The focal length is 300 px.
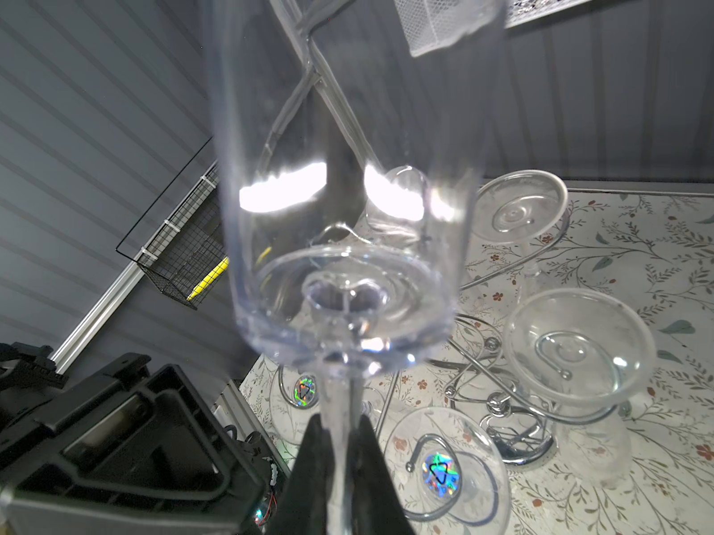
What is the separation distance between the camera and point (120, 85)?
558 mm

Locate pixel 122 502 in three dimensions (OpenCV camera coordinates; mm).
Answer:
(-79, 74, 97)

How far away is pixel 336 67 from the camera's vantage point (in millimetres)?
135

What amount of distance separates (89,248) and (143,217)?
0.369ft

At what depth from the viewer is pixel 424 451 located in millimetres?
190

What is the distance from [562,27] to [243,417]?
93.6cm

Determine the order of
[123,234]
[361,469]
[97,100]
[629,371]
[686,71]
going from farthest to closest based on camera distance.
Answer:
[123,234], [97,100], [686,71], [629,371], [361,469]

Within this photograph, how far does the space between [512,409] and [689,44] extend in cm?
48.2

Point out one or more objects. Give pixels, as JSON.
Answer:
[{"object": "wine glass rack", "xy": [498, 407]}]

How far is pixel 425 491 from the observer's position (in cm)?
18.1

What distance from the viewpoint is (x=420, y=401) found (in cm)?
53.0

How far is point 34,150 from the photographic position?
500 mm

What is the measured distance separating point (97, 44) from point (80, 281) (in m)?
0.431

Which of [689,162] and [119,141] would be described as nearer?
[689,162]

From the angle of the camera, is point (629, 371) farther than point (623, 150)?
No

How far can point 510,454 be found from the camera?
1.379 feet

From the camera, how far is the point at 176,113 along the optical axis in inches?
24.73

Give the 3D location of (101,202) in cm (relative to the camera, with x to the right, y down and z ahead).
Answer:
(-51.9, -12.4, 57.8)
